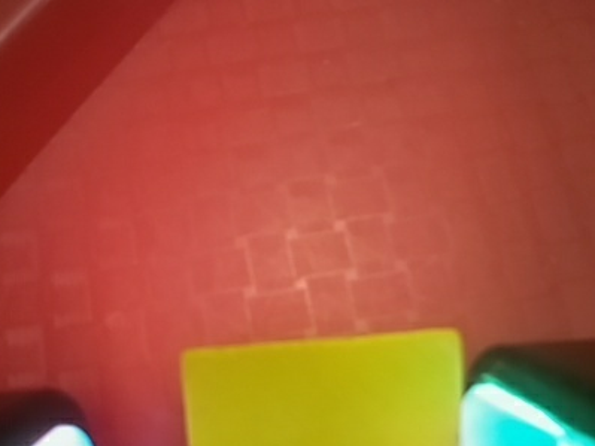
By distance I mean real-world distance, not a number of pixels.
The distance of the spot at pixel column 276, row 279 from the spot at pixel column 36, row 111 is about 5.4 cm.
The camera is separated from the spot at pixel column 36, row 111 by 8.9 cm.
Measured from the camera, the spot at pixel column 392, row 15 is 10.1 cm away.
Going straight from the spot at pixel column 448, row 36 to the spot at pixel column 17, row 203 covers 9.0 cm.
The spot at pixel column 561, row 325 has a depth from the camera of 8.8 cm.
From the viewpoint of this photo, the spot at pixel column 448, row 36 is 10.0 cm away.
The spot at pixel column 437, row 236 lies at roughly 9.1 cm from the camera.
